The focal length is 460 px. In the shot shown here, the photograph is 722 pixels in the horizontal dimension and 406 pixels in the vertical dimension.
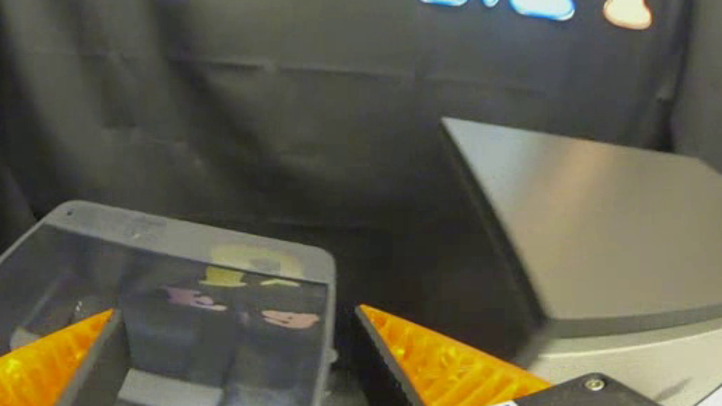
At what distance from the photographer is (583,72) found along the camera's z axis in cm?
79.9

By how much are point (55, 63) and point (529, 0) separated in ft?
2.700

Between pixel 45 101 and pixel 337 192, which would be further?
pixel 337 192

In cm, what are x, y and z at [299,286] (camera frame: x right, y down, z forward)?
(-6.4, 10.7, 49.9)

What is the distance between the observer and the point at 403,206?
0.846 meters

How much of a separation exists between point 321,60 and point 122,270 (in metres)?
0.478

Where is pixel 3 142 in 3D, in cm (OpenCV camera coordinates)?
(-59.9, -9.8, 60.2)

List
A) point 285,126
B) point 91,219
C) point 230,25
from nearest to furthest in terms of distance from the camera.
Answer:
1. point 91,219
2. point 230,25
3. point 285,126

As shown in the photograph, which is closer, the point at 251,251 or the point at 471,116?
the point at 251,251

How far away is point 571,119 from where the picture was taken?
2.753 feet

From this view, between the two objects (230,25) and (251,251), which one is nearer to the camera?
(251,251)

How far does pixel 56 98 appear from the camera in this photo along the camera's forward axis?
1.904 feet

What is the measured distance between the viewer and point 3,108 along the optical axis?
57.0 cm

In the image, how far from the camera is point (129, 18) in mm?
578

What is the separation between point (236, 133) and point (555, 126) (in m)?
0.605

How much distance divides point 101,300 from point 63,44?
46.6 centimetres

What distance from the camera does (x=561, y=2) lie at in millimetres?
731

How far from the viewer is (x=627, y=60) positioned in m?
0.811

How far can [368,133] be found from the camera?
774 mm

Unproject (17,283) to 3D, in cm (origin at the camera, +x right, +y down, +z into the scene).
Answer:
(-34.7, 11.6, 38.0)

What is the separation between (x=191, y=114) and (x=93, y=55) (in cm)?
19.6

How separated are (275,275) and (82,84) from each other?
462 mm

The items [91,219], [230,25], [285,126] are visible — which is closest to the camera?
[91,219]
